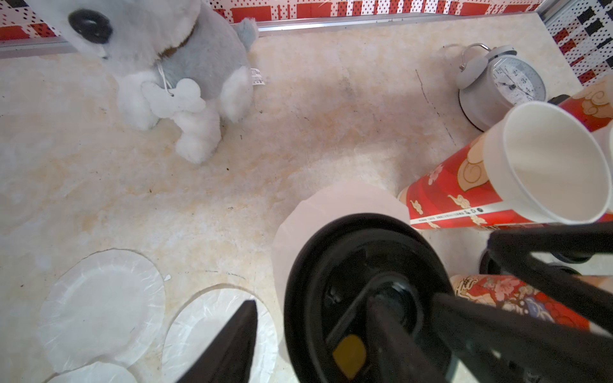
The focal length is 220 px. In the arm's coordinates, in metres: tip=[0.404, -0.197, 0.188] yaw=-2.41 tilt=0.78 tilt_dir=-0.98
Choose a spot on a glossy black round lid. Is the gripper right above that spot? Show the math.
Glossy black round lid: at (318, 265)
Spot straight below the gripper: (310, 310)
Offset right in the picture ≈ 0.004 m
Offset up in the picture ≈ 0.018 m
Picture right, in the arm's axes = (cos(yaw), sin(yaw)) = (cos(-2.41), sin(-2.41)) = (-0.744, -0.668)
Picture up, in the arm's axes = (-sin(yaw), cos(yaw)) = (0.668, -0.744)
Move = offset right × picture right + offset up × picture up = 0.004 × (-0.744, -0.668) + 0.018 × (0.668, -0.744) = (0.009, -0.016) m
Goal = tip + move = (0.404, -0.197) + (0.009, -0.016) = (0.413, -0.213) m
Distance to move = √(0.009² + (-0.016)²) = 0.018 m
Lined up (within 0.02 m)? 0.018 < 0.02, so yes
